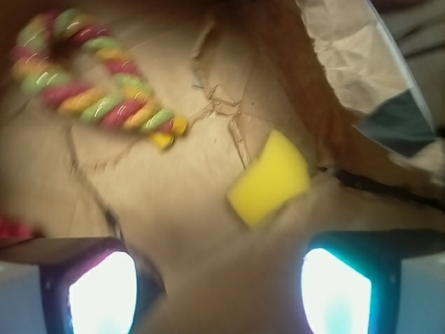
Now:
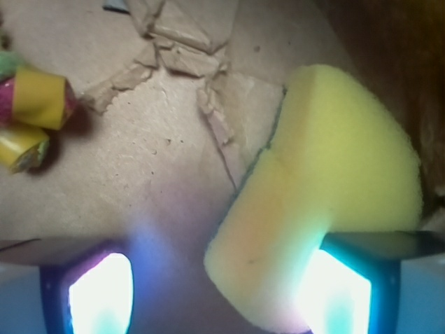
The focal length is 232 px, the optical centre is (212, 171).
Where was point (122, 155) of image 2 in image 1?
[198, 144]
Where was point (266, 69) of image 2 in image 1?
[256, 112]
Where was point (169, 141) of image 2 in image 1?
[216, 139]
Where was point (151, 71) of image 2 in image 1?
[210, 112]
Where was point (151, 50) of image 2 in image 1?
[211, 104]
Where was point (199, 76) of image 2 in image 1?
[229, 115]
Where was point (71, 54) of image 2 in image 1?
[180, 104]
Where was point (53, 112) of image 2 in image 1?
[183, 129]
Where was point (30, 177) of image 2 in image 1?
[164, 150]
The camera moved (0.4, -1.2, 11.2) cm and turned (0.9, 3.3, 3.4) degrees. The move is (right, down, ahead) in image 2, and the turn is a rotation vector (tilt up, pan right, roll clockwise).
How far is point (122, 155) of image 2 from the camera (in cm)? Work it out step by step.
In image 1: (198, 144)
Lens distortion: small
With the camera's turn undone = (198, 144) rotated by (-0.9, -3.3, -3.4) degrees = (183, 149)
Disparity in x = 183 - 122 = 61 px
Pixels from centre = 183 - 212 = -29 px
Depth = (focal length · move right - pixels from centre · move ahead) / disparity = (232 · 0.4 - (-29) · 11.2) / 61 = (92.8 - (-324.8)) / 61 = 417.6 / 61 = 6.8 cm
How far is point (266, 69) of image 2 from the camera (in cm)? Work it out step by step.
In image 1: (256, 112)
Lens distortion: small
With the camera's turn undone = (256, 112) rotated by (-0.9, -3.3, -3.4) degrees = (239, 114)
Disparity in y = 114 - 69 = 45 px
Pixels from centre = 114 - 171 = -57 px
Depth = (focal length · move down - pixels from centre · move ahead) / disparity = (232 · (-1.2) - (-57) · 11.2) / 45 = (-278.4 - (-638.4)) / 45 = 360 / 45 = 8.0 cm
